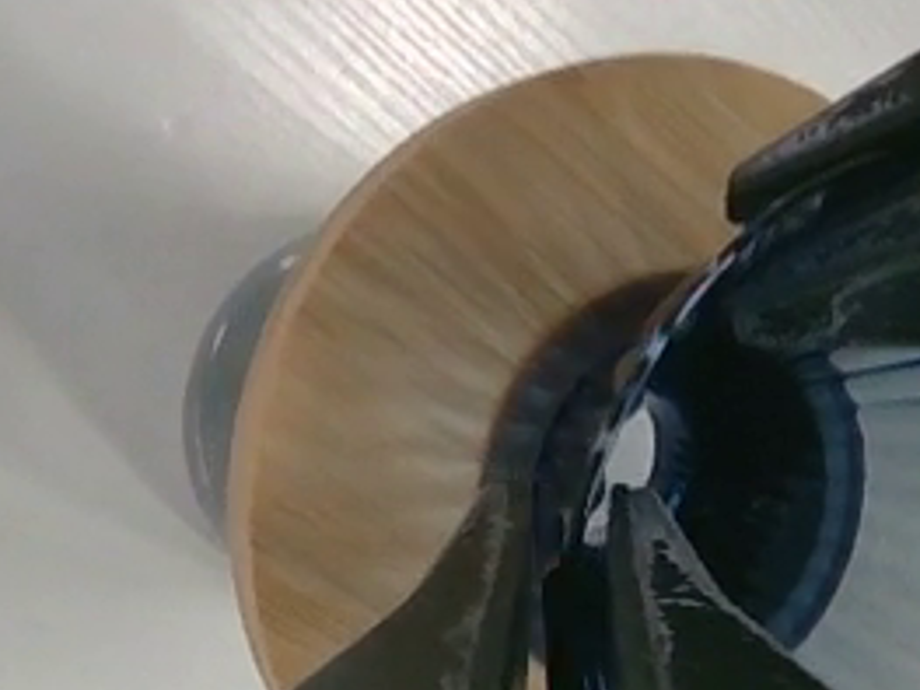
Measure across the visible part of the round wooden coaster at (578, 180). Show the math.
Actual size ≈ 8.8 cm
Opposite edges: (233, 555), (680, 58)
Size in pixels = √((680 − 233)² + (555 − 58)²) = 668 px
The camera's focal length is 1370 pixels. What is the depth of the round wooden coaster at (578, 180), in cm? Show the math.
Distance from the camera = focal length × actual size ÷ size in pixels = 1370 × 8.8 ÷ 668 = 18.0 cm
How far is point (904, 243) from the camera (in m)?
0.140
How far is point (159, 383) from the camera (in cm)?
29.6
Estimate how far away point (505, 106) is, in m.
0.178
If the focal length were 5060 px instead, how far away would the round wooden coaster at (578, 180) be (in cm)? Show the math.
Distance from the camera = focal length × actual size ÷ size in pixels = 5060 × 8.8 ÷ 668 = 66.7 cm
